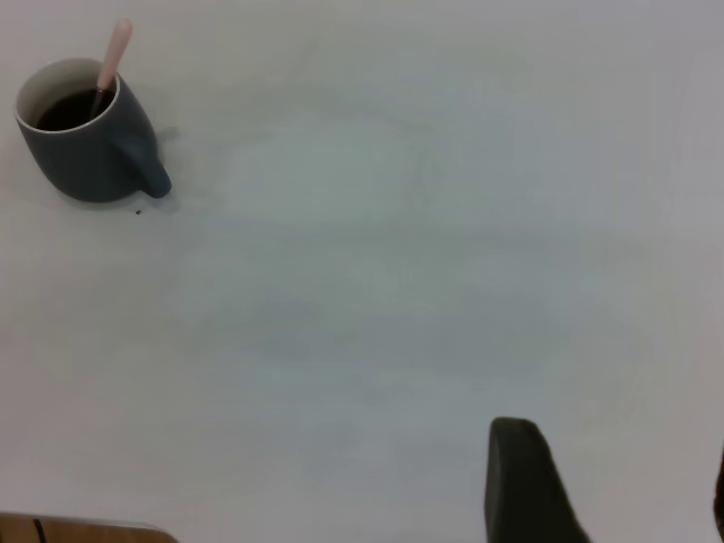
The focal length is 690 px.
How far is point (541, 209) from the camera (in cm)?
57.2
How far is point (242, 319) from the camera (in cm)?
53.2
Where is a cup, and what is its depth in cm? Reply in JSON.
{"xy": [85, 147], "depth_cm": 54.2}
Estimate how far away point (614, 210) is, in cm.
57.0
